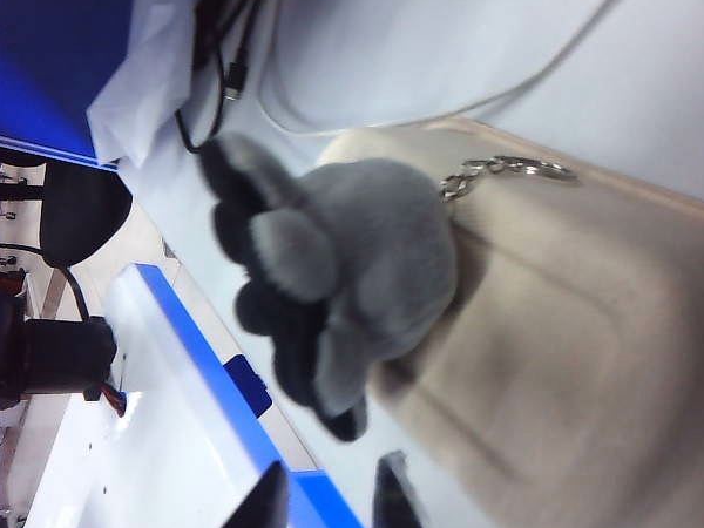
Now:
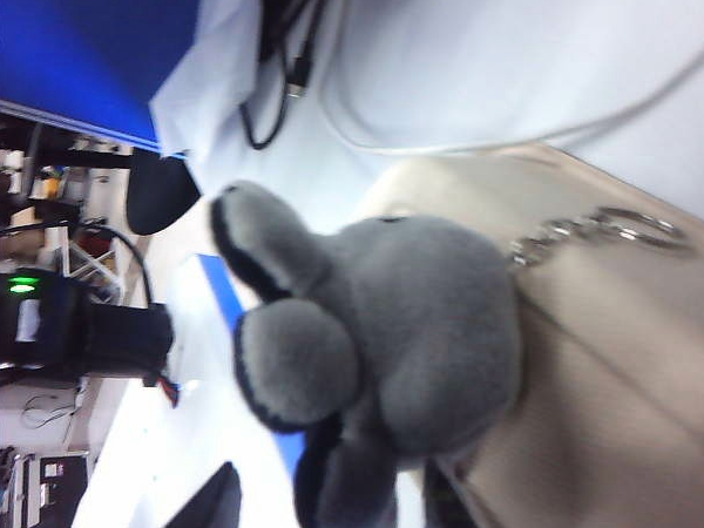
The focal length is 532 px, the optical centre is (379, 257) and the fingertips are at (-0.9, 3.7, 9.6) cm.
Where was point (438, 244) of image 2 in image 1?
[388, 174]
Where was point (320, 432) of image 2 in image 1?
[310, 319]
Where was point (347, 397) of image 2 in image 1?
[332, 287]
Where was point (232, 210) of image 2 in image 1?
[229, 142]
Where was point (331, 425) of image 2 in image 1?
[319, 313]
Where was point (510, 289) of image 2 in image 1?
[444, 212]
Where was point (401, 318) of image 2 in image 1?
[366, 227]
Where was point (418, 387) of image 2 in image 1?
[383, 279]
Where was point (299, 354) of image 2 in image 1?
[300, 243]
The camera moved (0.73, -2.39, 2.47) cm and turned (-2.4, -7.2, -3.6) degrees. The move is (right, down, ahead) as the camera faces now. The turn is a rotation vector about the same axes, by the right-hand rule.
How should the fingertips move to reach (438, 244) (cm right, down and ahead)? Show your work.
Same point in image 1: (388, 174)
Lens distortion: small
Without the rotation = (388, 174) rotated by (2.4, 7.2, 3.6) degrees = (462, 153)
Parallax in y = 153 - 244 = -91 px
Pixels from centre = 153 - 257 = -104 px
Depth = (focal length * move down - pixels from centre * move ahead) / parallax = (532 * (-2.39) - (-104) * 2.47) / (-91) = (-1271.48 - (-256.88)) / (-91) = -1014.6 / (-91) = 11.1 cm
Right of the camera = (x - centre x) * depth / focal length = (438 - 379) * 11.1 / 532 = 1.2 cm
Down from the camera = (y - centre y) * depth / focal length = (244 - 257) * 11.1 / 532 = -0.3 cm
From the fingertips = (right, down, depth) - fingertips = (1.2, -0.3, 11.1) - (-0.9, 3.7, 9.6) = (2.1, -4.0, 1.5) cm
Would the fingertips close on that exact spot? no
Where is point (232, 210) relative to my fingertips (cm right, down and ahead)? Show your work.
Same point in image 1: (229, 142)
Lens distortion: small
Without the rotation = (229, 142) rotated by (2.4, 7.2, 3.6) degrees = (306, 115)
Parallax in y = 115 - 210 = -95 px
Pixels from centre = 115 - 257 = -142 px
Depth = (focal length * move down - pixels from centre * move ahead) / parallax = (532 * (-2.39) - (-142) * 2.47) / (-95) = (-1271.48 - (-350.74)) / (-95) = -920.74 / (-95) = 9.7 cm
Right of the camera = (x - centre x) * depth / focal length = (232 - 379) * 9.7 / 532 = -2.7 cm
Down from the camera = (y - centre y) * depth / focal length = (210 - 257) * 9.7 / 532 = -0.9 cm
From the fingertips = (right, down, depth) - fingertips = (-2.7, -0.9, 9.7) - (-0.9, 3.7, 9.6) = (-1.8, -4.6, 0.1) cm
Would the fingertips close on that exact spot? no
